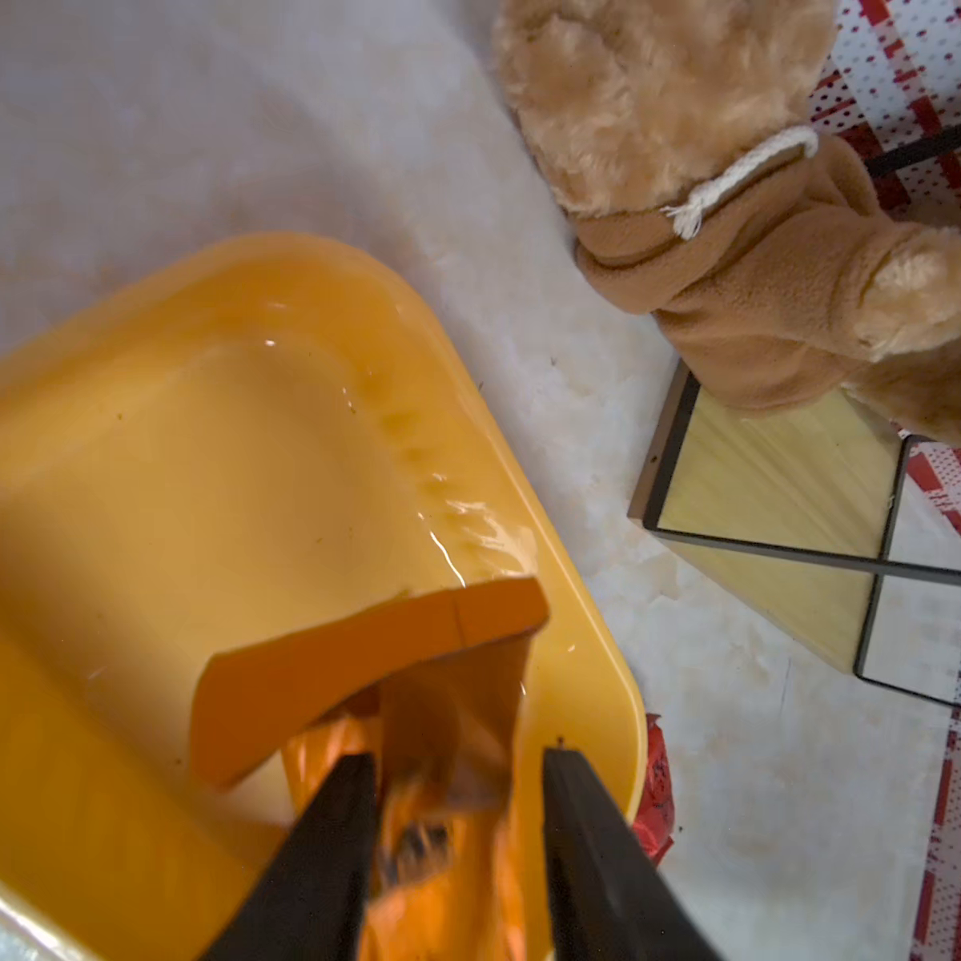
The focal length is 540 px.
Question: how to center the jaws on the smooth glossy yellow plastic tub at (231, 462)? left or right, up or down, how much
A) 8 centimeters right, then 0 centimeters up
B) 8 centimeters left, then 0 centimeters up
Answer: B)

Question: How far ahead, along the approach direction, is the smooth glossy yellow plastic tub from the gripper fingers?
A) 21 centimeters
B) 11 centimeters
C) 6 centimeters
Answer: B)

